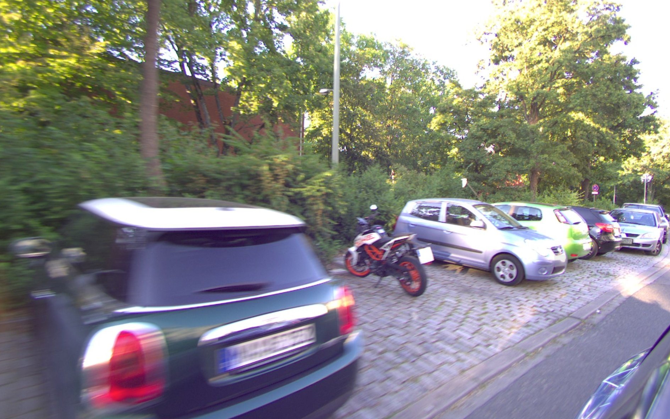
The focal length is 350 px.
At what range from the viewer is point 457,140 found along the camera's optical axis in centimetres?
1750

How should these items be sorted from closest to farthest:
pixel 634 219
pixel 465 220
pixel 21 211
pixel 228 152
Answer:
1. pixel 21 211
2. pixel 228 152
3. pixel 465 220
4. pixel 634 219

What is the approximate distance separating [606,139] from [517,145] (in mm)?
6700

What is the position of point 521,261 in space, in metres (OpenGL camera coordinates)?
(3.34, -0.89, -6.38)

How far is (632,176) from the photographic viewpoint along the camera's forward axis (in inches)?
1612

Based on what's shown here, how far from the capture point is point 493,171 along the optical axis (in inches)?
564

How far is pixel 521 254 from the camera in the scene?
250 inches

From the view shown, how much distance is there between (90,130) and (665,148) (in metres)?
52.4

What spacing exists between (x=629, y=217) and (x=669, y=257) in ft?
11.7

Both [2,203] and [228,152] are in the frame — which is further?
[228,152]

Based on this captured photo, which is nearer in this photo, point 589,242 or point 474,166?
point 589,242

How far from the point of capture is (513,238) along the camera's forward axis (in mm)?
6476

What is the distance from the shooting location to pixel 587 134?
17.3m

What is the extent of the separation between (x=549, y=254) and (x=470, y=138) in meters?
9.75

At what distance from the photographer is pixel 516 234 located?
21.3ft

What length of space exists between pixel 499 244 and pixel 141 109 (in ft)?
21.1

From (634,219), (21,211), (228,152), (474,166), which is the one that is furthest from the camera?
(474,166)

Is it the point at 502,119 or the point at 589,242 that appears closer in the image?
the point at 589,242

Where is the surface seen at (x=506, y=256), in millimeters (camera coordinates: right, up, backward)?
(3134, -834, -6517)

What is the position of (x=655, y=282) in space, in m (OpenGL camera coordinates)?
(6.58, -1.43, -7.35)

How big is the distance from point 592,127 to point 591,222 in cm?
1227

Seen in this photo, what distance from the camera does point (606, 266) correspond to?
858cm

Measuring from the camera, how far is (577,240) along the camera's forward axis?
26.3 feet
